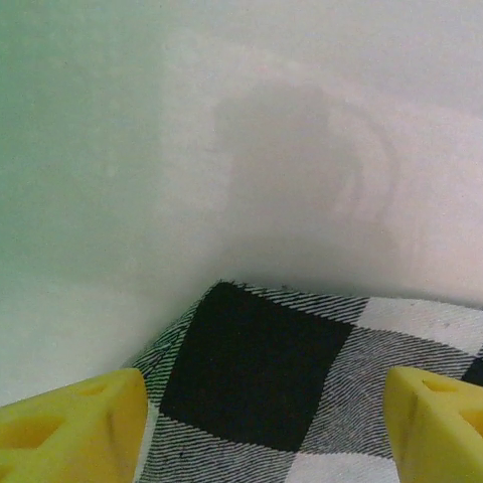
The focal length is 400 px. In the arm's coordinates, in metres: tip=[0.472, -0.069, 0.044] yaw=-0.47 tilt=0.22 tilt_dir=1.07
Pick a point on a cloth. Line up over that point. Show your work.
Cloth: pixel (264, 379)
Where the gripper would land: (263, 365)
Error right in the image: about 0.000 m
Error up in the image: about -0.003 m
Image right, in the arm's axes = (cos(yaw), sin(yaw)) = (cos(-0.47), sin(-0.47)) = (0.892, -0.453)
Image up, in the arm's axes = (-sin(yaw), cos(yaw)) = (0.453, 0.892)
Move = error right * image right + error up * image up = 0.000 * (0.892, -0.453) + (-0.003) * (0.453, 0.892) = (-0.001, -0.003) m
Goal = tip + move = (0.472, -0.069) + (-0.001, -0.003) = (0.471, -0.072) m
Length of the move = sqrt((-0.001)^2 + (-0.003)^2) = 0.003 m
Lined up before moving (within 0.02 m)? 0.003 < 0.02, so yes
